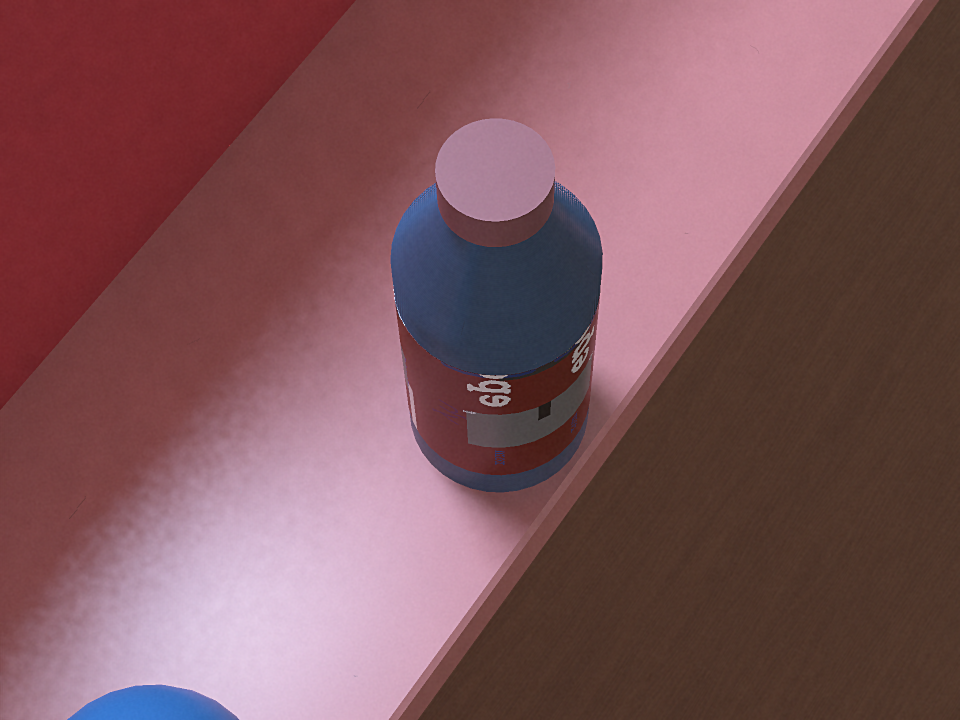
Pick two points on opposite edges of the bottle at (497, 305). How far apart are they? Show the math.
True span: about 5.6 cm
Opposite edges: (395, 297), (597, 313)
Span in the image = sqrt((597 - 395)^2 + (313 - 297)^2) = 203 px
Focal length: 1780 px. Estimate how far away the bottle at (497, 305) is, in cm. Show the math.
Distance = focal length * true span / span in the image = 1780 * 5.6 / 203 = 49.1 cm
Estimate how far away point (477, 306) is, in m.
0.465
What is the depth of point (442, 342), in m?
0.476
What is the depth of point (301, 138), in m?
0.623
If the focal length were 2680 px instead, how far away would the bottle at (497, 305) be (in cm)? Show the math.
Distance = focal length * true span / span in the image = 2680 * 5.6 / 203 = 73.9 cm
